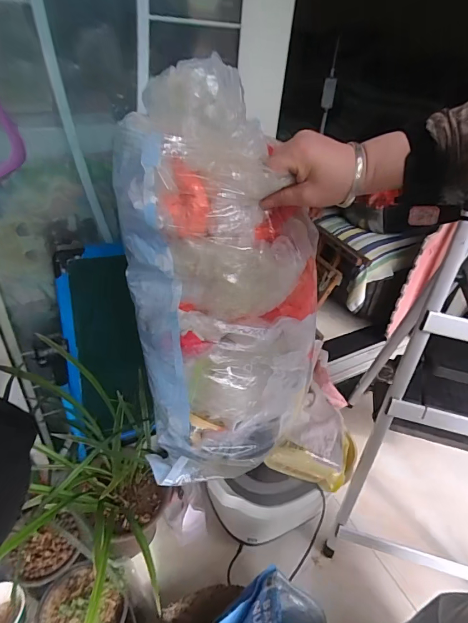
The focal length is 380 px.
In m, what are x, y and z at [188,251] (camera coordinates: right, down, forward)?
(-0.049, -0.065, 0.408)

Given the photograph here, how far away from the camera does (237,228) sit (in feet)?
1.316

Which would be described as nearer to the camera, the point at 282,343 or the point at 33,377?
the point at 282,343

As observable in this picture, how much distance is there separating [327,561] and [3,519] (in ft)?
2.930

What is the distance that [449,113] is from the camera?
13.50 inches

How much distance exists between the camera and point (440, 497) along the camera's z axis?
110.0cm

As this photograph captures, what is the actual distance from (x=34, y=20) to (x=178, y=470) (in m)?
0.624

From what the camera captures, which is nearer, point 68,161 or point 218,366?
point 218,366

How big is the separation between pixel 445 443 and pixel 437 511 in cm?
20.5

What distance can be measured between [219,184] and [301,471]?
66.8cm

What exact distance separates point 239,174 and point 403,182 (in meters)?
0.158

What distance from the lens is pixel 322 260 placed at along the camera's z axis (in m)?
1.475

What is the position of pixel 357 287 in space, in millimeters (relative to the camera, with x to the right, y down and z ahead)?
(488, -93, 1495)

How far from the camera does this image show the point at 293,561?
3.131ft

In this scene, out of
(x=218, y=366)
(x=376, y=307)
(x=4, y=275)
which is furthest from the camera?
(x=376, y=307)

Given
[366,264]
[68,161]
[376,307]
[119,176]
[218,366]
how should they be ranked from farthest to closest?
[376,307]
[366,264]
[68,161]
[218,366]
[119,176]

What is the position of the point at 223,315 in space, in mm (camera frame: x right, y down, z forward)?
(-13, 5, 440)

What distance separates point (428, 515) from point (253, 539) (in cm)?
52.7

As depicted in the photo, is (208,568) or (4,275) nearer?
(4,275)

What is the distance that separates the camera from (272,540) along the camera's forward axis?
3.146 ft

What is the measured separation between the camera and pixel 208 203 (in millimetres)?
381

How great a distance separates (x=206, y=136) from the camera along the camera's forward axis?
0.385m

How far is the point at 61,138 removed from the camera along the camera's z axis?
59.3cm
